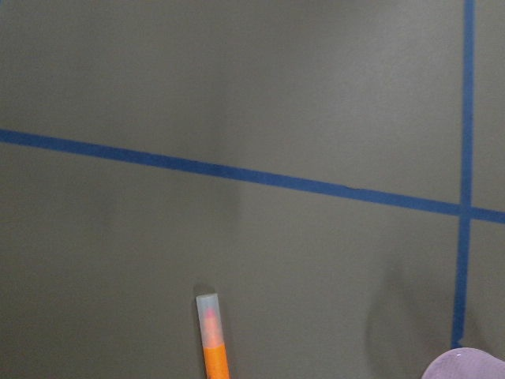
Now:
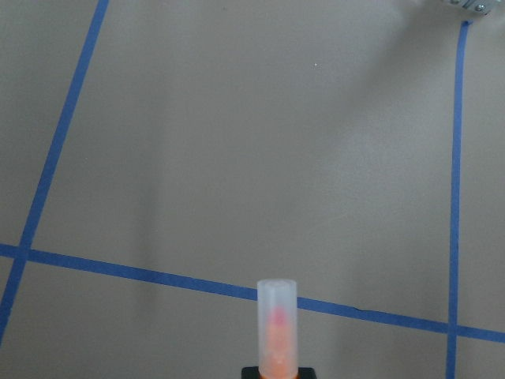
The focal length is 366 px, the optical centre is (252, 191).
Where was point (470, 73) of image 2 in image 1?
out of view
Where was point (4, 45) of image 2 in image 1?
out of view
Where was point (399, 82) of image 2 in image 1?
out of view
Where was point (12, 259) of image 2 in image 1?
out of view
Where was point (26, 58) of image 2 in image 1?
out of view
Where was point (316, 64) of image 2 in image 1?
out of view
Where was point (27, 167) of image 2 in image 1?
out of view
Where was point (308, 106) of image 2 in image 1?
out of view
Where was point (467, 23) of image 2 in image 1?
out of view
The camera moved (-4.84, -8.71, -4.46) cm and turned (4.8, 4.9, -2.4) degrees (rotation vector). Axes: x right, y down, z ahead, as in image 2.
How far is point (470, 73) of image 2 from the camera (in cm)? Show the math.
Same point in image 1: out of view, so can't triangulate
Estimated depth ~ 42.6 cm
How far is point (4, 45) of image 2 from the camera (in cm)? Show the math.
Same point in image 1: out of view, so can't triangulate
Estimated depth ~ 34.7 cm
